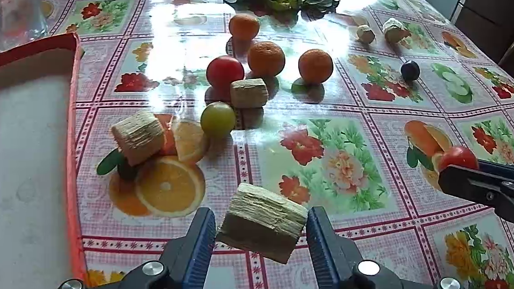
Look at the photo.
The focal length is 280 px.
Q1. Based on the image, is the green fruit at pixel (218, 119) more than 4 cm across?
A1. No

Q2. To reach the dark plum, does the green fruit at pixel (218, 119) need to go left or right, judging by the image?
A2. Right

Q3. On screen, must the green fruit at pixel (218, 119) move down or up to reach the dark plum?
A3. Up

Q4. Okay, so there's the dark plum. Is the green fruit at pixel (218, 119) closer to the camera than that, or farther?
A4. Closer

